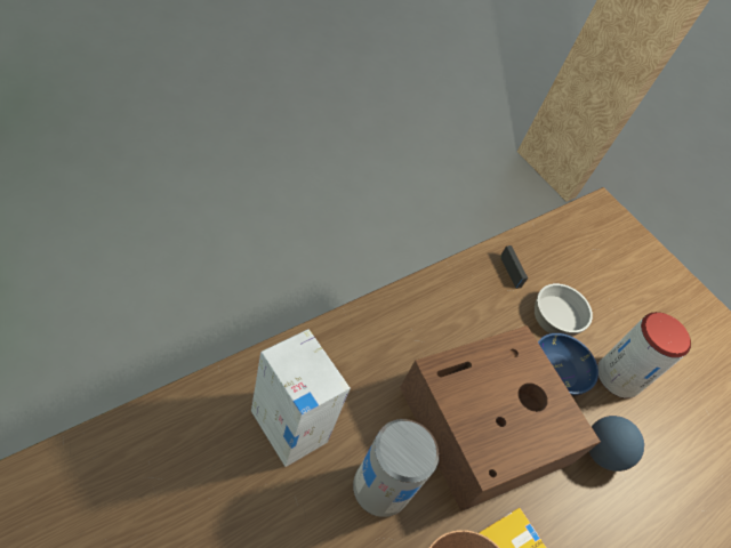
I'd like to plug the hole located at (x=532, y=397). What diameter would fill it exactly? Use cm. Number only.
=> 3.7
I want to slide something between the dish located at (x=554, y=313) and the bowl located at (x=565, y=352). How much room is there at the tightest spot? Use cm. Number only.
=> 0.6
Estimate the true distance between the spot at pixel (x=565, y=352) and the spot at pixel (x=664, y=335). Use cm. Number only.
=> 13.9
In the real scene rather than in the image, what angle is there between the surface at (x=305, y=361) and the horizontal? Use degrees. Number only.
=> 0
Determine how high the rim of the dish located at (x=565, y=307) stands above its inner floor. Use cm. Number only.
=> 2.2
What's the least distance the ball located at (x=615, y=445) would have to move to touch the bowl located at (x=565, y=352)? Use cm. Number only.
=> 4.1
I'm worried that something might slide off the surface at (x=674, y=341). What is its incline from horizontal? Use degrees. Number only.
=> 0
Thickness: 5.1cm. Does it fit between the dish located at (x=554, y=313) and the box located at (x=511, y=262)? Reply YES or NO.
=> NO
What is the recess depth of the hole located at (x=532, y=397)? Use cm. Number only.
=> 2.8
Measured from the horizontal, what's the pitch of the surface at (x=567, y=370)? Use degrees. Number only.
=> 0
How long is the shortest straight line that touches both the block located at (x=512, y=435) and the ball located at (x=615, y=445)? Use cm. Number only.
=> 1.4
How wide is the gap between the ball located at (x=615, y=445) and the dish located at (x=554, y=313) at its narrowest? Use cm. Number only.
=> 13.0
